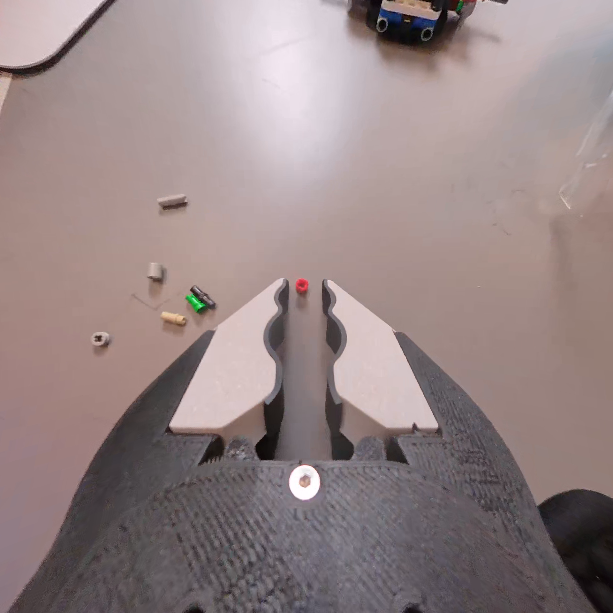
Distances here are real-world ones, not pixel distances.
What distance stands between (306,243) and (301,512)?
0.451 feet

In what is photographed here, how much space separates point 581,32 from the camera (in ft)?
0.656

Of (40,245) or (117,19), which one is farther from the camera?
(117,19)

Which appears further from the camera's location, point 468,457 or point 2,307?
point 2,307

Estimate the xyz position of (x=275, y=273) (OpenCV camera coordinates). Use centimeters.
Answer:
(-1.9, -2.0, 15.6)

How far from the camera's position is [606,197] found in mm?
177

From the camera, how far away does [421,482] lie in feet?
0.164

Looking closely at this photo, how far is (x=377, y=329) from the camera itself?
97 mm

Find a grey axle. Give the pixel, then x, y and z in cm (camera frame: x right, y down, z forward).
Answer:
[171,200], at (-8.1, -6.4, 15.5)

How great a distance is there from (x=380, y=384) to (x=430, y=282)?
109 mm

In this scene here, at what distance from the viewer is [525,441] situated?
148 millimetres

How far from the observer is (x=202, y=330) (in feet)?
0.486

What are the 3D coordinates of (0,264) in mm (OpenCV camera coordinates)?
(-175, -24, 147)

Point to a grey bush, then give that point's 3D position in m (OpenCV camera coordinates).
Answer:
(155,271), at (-0.085, -0.020, 0.145)

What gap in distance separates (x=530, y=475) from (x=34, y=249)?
0.312 m

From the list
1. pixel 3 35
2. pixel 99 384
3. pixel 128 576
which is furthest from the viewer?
pixel 3 35

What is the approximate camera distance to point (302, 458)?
140 mm

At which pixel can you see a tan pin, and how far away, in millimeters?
(173, 318), 143 millimeters

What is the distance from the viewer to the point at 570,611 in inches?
1.54

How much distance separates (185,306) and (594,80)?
33.5cm
